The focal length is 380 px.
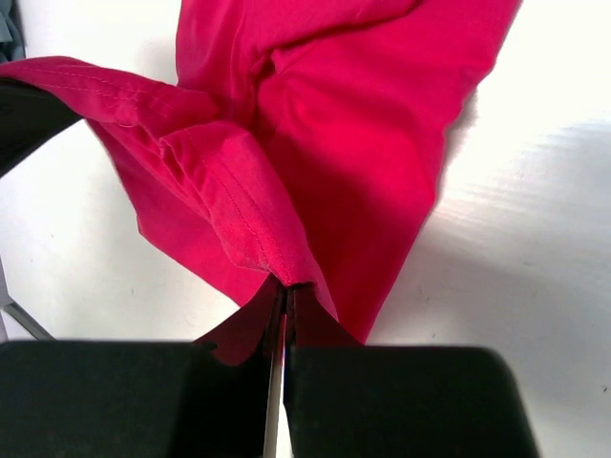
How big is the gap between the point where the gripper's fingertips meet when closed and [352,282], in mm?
92

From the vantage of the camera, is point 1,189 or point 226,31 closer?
point 226,31

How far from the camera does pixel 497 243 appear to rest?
188 mm

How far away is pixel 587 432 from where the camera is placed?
185 mm

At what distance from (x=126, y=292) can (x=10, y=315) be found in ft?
1.57

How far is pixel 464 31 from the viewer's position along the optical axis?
17.0 cm

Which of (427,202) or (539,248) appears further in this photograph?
(427,202)

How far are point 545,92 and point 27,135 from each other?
262 millimetres

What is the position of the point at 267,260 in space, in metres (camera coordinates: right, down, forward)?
(-0.014, 0.009, 0.138)

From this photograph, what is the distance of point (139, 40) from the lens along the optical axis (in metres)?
0.31

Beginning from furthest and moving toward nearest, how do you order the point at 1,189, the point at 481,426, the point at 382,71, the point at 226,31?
1. the point at 1,189
2. the point at 226,31
3. the point at 382,71
4. the point at 481,426

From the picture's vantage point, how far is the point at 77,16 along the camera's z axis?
1.166ft

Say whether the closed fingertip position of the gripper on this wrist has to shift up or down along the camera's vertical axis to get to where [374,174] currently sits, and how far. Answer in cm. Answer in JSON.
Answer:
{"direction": "up", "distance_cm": 5.1}

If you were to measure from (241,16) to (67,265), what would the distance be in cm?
45.3

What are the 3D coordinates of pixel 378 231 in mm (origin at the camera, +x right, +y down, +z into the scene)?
(43, -2, 219)

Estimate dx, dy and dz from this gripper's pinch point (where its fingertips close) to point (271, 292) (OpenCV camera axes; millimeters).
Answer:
(-4, 1, -37)

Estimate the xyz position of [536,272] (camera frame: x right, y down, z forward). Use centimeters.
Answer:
(11.2, 1.8, 18.1)

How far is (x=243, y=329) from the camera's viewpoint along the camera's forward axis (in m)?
0.08

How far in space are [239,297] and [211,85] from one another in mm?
157

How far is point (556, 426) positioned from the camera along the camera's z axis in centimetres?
19.3

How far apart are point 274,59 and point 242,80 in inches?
1.09

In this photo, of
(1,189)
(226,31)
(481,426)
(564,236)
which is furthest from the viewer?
(1,189)

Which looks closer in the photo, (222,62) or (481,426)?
(481,426)

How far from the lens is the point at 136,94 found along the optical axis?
184mm

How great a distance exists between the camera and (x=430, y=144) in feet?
0.62

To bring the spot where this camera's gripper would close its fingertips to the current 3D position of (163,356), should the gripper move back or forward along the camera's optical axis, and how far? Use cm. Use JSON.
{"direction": "back", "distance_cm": 11.7}

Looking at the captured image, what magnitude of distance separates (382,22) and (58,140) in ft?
1.38
